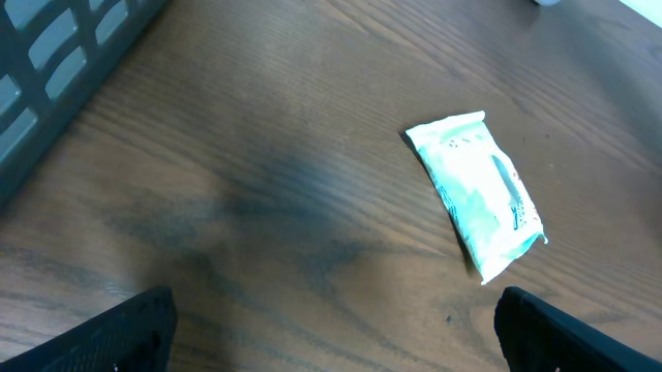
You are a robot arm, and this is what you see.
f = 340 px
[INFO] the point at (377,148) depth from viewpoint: 25.2 centimetres
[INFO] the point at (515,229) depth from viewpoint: 23.7 centimetres
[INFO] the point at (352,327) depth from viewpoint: 20.0 centimetres
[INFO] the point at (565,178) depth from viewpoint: 33.2 centimetres
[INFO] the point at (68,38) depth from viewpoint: 14.5 centimetres
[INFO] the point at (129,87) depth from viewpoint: 19.4 centimetres
